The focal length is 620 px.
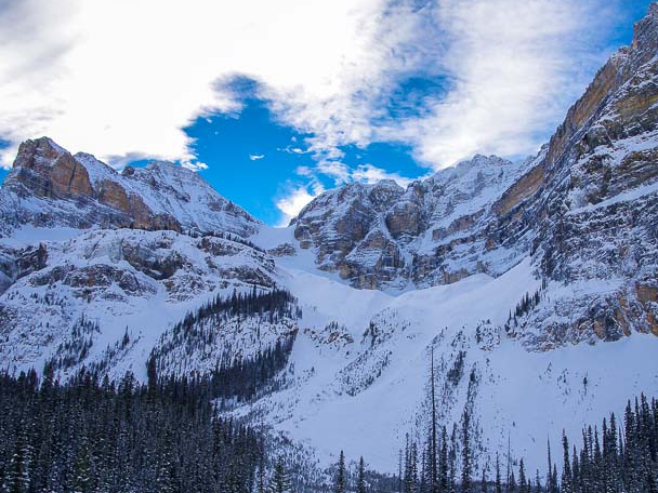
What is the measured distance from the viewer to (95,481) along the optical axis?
197ft

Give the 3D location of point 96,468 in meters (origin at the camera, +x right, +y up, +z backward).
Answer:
(-22.60, -21.87, -62.95)

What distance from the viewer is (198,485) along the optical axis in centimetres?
6913

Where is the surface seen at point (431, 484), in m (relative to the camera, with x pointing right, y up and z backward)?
(12.86, -29.94, -76.60)

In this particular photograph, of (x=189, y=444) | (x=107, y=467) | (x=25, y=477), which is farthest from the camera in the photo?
(x=189, y=444)

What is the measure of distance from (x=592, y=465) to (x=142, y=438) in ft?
179

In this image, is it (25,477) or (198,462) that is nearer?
(25,477)

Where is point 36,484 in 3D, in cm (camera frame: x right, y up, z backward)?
(-2831, -2329, -6297)

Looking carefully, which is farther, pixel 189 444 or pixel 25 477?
pixel 189 444

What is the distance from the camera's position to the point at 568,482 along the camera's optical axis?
66.7 m

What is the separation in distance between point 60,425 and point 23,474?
3658 cm

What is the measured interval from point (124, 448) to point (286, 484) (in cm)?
4779

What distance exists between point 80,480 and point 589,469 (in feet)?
193

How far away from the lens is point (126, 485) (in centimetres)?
6670

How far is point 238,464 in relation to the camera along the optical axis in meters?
71.4

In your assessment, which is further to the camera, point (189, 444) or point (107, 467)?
point (189, 444)

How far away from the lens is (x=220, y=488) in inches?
2566

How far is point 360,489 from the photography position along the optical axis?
2418 inches

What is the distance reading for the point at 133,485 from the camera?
67.8 m

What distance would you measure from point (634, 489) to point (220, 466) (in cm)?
4642

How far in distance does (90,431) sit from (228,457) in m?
16.9

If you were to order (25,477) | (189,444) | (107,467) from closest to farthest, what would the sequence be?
(25,477), (107,467), (189,444)

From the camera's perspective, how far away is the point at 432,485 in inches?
2885
